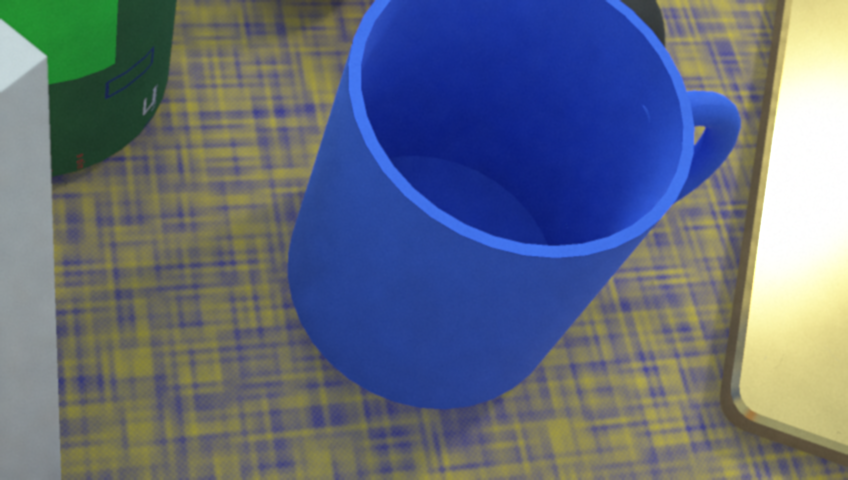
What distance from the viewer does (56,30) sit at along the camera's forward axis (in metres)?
0.317

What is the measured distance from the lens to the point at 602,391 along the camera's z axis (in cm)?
39.5

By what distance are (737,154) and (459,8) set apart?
15.3 cm

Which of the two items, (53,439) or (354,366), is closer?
(53,439)

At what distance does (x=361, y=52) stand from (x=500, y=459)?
0.137 metres

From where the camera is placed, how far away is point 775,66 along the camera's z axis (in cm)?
46.5

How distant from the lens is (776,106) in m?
0.453

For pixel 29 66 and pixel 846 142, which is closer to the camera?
pixel 29 66

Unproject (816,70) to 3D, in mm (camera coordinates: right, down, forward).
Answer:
(145, -63, 465)

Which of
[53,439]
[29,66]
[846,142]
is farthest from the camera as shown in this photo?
[846,142]

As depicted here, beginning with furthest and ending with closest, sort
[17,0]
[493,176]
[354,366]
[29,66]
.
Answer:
1. [493,176]
2. [354,366]
3. [17,0]
4. [29,66]

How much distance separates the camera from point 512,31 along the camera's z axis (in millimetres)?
356

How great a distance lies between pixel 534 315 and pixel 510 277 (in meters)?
0.026

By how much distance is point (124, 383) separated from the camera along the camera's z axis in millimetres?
360

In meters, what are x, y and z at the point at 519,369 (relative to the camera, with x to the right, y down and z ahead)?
(0.028, 0.038, 0.366)

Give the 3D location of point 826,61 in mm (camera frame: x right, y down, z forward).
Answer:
(150, -67, 469)

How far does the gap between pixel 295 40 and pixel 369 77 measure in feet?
0.290

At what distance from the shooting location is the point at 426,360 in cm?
34.8

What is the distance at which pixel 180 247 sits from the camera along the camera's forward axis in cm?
38.4

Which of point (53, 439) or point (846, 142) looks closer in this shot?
point (53, 439)

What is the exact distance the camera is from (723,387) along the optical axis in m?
0.402

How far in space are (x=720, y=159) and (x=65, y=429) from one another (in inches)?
8.01

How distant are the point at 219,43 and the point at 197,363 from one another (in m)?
0.116
